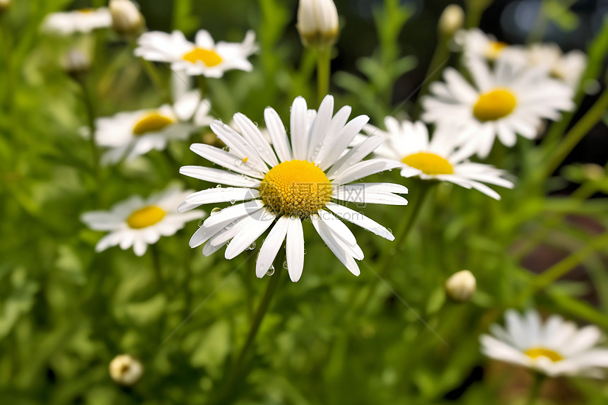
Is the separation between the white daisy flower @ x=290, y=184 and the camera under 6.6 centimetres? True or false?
false
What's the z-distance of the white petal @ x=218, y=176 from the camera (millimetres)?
157 millimetres
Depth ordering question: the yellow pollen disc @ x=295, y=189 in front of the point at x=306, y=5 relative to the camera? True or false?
true
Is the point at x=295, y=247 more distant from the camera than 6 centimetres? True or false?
true
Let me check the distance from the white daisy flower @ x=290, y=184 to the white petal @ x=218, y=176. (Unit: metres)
0.016 metres
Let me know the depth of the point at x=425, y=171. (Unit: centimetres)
18.2 centimetres
